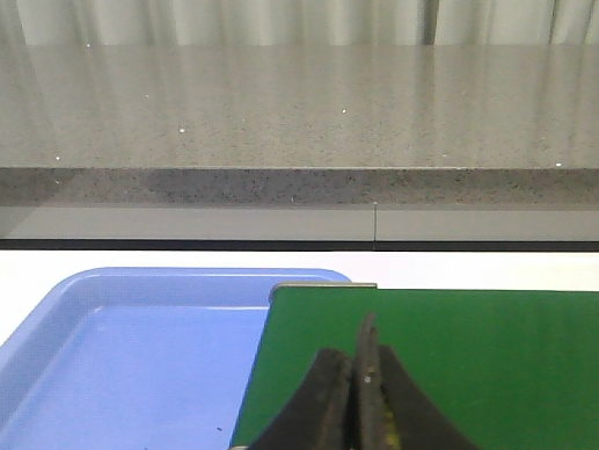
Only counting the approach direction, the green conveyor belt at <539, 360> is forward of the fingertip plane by 21 centimeters.
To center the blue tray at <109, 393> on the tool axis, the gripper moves 17 centimeters to the left and 17 centimeters down.
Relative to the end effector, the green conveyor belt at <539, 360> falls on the right.
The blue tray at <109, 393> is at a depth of 42 centimeters.
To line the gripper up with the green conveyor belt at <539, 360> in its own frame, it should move 12 centimeters to the right and 11 centimeters down.
